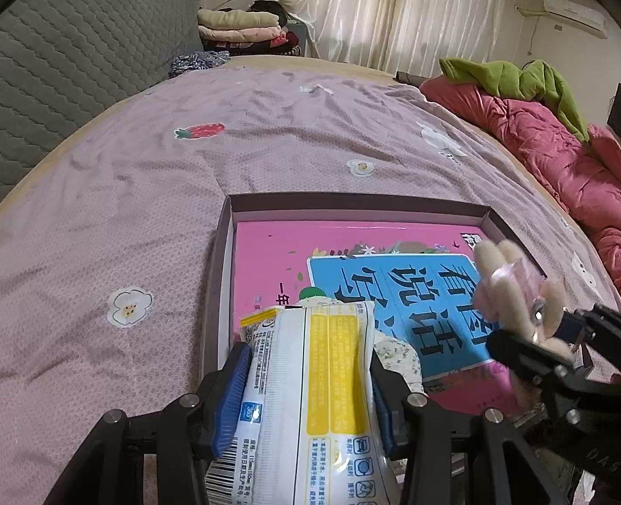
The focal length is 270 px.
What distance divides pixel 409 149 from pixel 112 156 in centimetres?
44.7

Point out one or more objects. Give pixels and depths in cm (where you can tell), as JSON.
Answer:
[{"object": "bunny", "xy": [518, 288], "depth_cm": 11.0}, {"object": "red quilt", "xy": [570, 161]}, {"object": "shallow box", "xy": [351, 203], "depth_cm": 24.9}, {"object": "pink patterned bedsheet", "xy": [176, 214], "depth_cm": 22.8}, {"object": "grey headboard", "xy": [44, 82]}]

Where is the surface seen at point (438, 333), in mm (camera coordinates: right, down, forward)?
(93, 57, 174)

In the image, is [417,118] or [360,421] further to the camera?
[417,118]

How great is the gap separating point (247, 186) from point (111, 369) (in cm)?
21.7

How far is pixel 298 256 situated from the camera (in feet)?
0.71

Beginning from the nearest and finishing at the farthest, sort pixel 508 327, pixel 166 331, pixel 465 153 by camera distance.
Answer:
pixel 508 327 < pixel 166 331 < pixel 465 153

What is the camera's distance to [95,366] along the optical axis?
0.413 feet

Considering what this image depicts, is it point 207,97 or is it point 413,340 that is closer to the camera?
point 413,340

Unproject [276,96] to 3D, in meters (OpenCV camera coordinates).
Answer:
(-0.066, -0.319, 0.481)

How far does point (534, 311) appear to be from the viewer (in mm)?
110

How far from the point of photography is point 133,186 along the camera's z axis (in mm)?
248

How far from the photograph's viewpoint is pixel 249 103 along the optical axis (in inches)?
17.48

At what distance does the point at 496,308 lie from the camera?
11.5cm

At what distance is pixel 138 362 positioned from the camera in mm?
135

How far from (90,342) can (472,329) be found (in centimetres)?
28.5

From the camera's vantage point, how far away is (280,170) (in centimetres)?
30.2

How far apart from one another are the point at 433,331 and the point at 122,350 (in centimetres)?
21.7
